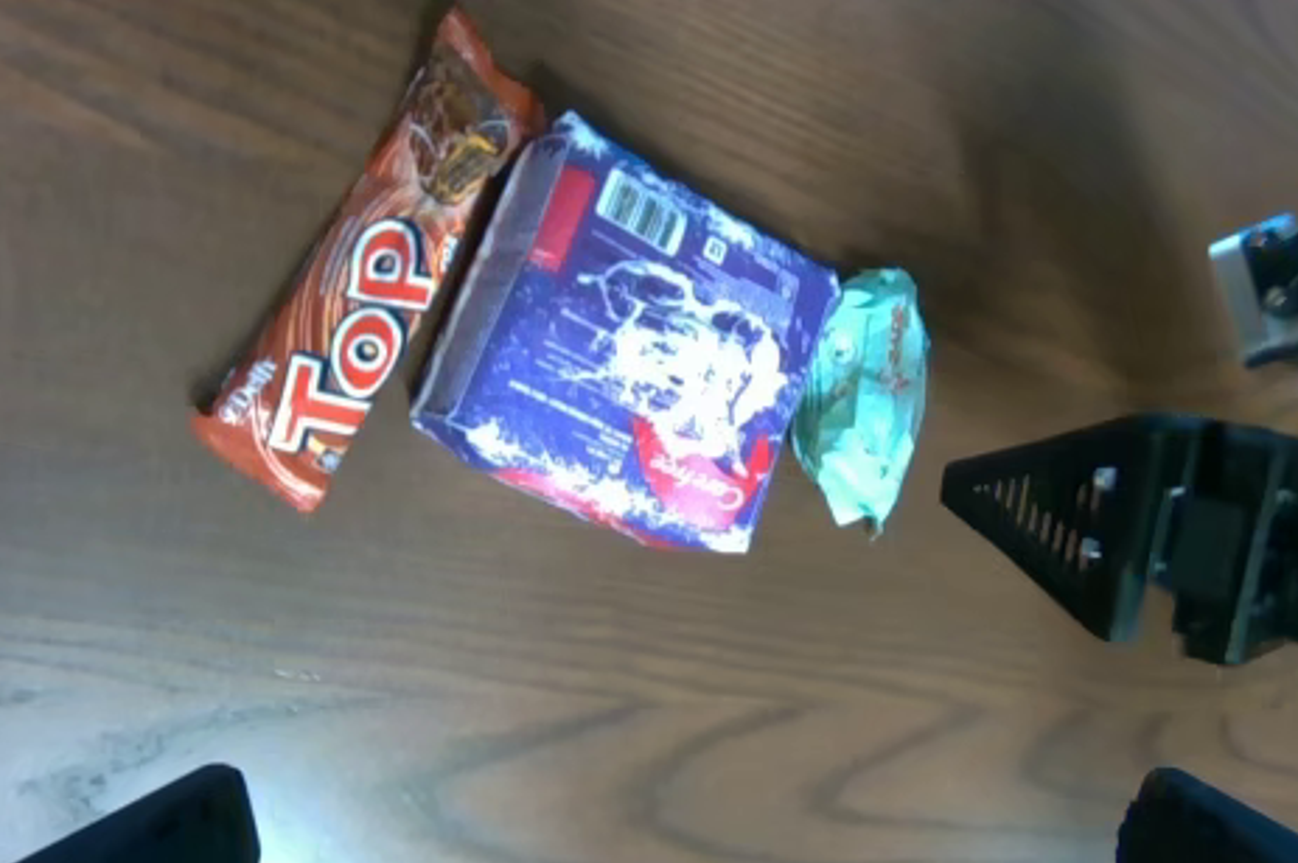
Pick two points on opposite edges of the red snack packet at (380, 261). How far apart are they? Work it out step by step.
True span ≈ 16.8 cm
Edges: (249, 472), (498, 72)
Apparent span = sqrt((498 - 249)^2 + (472 - 72)^2) = 471 px
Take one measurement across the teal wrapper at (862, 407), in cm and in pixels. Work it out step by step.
True span ≈ 10.8 cm
Edges: (830, 506), (908, 272)
Apparent span = sqrt((908 - 830)^2 + (506 - 272)^2) = 247 px
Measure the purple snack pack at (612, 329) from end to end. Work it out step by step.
True span ≈ 12.8 cm
Edges: (473, 268), (793, 410)
Apparent span = sqrt((793 - 473)^2 + (410 - 268)^2) = 350 px
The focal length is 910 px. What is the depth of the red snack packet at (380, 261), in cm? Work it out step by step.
Depth = focal length * true span / apparent span = 910 * 16.8 / 471 = 32.5 cm
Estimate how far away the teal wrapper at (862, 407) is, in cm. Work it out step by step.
Depth = focal length * true span / apparent span = 910 * 10.8 / 247 = 39.8 cm
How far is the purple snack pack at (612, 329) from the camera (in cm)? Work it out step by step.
Depth = focal length * true span / apparent span = 910 * 12.8 / 350 = 33.3 cm
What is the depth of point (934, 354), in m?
0.456
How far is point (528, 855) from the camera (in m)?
0.371
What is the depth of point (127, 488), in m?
0.301
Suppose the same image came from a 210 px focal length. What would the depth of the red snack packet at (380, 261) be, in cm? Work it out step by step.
Depth = focal length * true span / apparent span = 210 * 16.8 / 471 = 7.5 cm
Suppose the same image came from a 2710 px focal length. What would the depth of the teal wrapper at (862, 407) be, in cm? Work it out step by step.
Depth = focal length * true span / apparent span = 2710 * 10.8 / 247 = 118.5 cm
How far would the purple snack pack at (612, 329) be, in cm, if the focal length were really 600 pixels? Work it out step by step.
Depth = focal length * true span / apparent span = 600 * 12.8 / 350 = 21.9 cm
